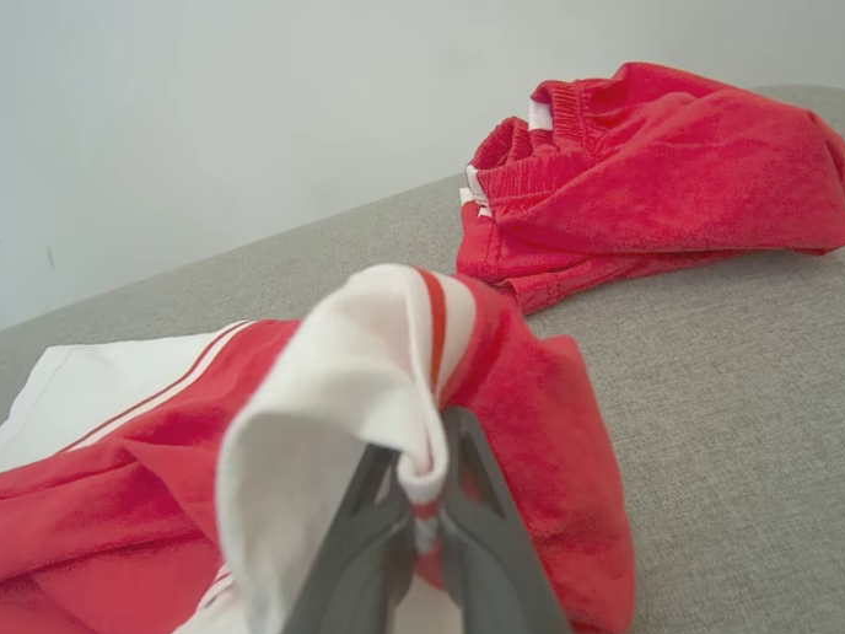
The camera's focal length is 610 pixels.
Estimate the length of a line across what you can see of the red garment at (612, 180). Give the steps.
Actual size ≈ 16.9 cm
Endpoints: (462, 211), (838, 136)
Size in the image = √((838 - 462)² + (211 - 136)²) = 383 px
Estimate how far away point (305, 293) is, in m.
0.315
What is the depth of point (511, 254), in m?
0.240
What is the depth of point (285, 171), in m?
0.524
